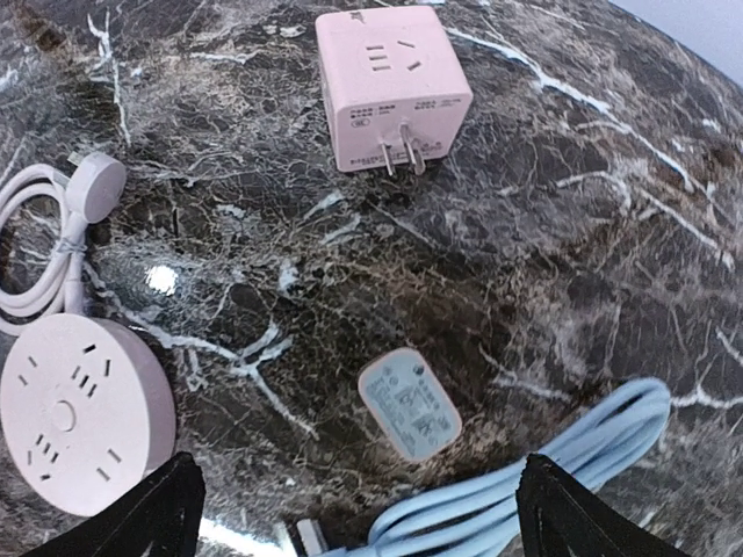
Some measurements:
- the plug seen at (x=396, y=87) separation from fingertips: 14.2 cm
